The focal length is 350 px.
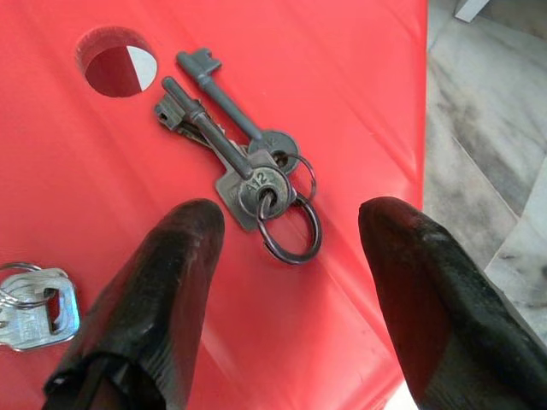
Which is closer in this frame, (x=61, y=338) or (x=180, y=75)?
(x=61, y=338)

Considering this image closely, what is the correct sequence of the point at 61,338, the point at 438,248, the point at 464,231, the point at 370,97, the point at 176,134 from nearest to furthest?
the point at 438,248, the point at 61,338, the point at 176,134, the point at 370,97, the point at 464,231

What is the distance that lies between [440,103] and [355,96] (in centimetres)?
66.4

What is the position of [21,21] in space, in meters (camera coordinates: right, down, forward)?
(-0.093, -0.067, 0.128)

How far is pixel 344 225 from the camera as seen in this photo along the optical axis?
12.3 cm

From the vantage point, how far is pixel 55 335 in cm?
9.2

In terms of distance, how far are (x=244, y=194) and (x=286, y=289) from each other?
35mm

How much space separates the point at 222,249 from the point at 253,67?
77 millimetres

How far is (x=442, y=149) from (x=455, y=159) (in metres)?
0.03

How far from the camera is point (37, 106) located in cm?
12.1

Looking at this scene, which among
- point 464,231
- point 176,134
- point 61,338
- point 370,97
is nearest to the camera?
point 61,338

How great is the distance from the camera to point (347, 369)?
109 mm

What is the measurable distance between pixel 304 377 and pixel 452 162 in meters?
0.68

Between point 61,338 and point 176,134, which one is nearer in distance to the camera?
point 61,338

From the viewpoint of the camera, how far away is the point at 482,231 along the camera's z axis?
2.102ft

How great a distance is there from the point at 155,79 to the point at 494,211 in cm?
70.6

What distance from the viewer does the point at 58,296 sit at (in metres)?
0.10

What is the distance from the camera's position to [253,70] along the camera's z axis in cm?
14.0

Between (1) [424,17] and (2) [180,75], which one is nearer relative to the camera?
(2) [180,75]

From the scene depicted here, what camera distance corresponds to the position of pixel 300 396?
0.10 meters

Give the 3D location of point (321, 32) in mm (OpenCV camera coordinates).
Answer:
(22, -75, 152)

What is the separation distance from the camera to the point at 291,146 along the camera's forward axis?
0.13 metres

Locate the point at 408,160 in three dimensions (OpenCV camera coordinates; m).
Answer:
(0.055, -0.017, 0.139)
